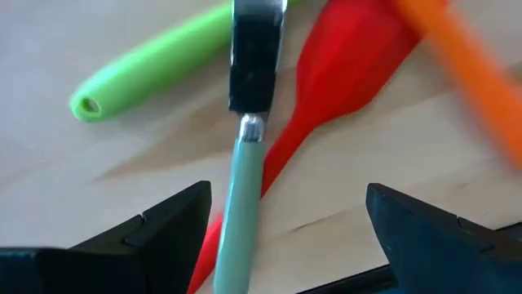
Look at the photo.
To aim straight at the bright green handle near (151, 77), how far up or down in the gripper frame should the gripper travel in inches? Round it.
Should be 2 in up.
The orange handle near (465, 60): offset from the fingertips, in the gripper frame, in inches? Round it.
The fingertips will meet the orange handle near (465, 60) after a gripper-frame move of 3 in right, 2 in up and 1 in forward.
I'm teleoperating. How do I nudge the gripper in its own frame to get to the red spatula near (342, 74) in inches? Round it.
That's 1 in right, 2 in up and 1 in forward.
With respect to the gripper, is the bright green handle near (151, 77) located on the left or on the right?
The bright green handle near (151, 77)? left.
